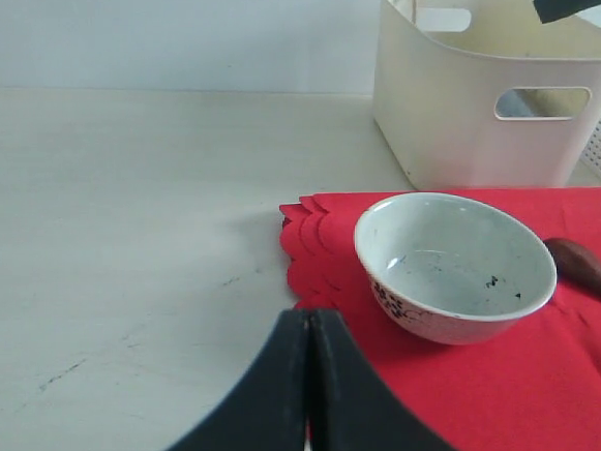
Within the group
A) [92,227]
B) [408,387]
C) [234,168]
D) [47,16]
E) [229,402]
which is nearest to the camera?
[229,402]

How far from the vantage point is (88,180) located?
0.482 m

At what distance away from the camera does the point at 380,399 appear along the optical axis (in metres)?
0.080

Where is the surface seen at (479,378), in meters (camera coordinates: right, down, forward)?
(0.104, 0.089, 0.299)

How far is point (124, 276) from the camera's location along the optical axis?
0.377m

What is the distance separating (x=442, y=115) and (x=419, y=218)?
0.104 meters

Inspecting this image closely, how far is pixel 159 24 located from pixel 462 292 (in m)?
0.471

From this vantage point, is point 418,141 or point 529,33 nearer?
point 418,141

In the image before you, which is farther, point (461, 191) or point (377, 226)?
point (461, 191)

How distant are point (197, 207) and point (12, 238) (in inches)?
5.70

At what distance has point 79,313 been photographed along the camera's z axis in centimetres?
35.0

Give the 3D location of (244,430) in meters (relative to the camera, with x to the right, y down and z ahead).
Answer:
(-0.008, 0.028, 0.070)

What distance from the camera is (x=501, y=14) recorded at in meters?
0.551

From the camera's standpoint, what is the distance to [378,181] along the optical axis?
0.477 m

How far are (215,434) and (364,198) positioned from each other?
369 millimetres

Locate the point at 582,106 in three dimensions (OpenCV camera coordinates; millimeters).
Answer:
(232, -98, 415)

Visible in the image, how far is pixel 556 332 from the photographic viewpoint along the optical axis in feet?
1.070

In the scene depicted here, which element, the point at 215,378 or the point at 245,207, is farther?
the point at 245,207

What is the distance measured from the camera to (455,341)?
0.291 meters

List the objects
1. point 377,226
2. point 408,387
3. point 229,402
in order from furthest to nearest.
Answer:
point 377,226, point 408,387, point 229,402

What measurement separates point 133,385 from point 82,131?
0.350 m

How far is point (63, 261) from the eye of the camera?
392 mm

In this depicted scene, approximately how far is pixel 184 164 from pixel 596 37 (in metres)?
0.389
